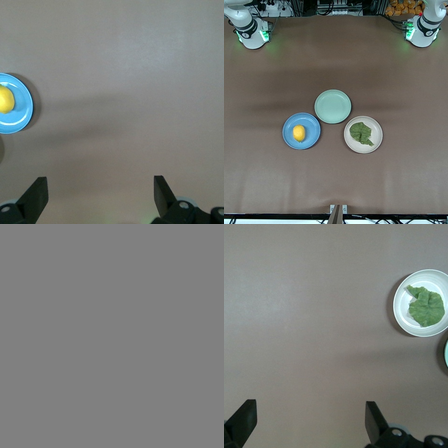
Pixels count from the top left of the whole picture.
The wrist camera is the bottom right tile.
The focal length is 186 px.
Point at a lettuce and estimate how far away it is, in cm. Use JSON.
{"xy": [427, 305], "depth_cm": 55.5}
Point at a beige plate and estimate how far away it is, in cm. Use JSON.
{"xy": [444, 283], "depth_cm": 55.0}
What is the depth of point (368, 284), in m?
0.565
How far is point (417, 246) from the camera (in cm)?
54.8
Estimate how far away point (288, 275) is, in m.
0.562
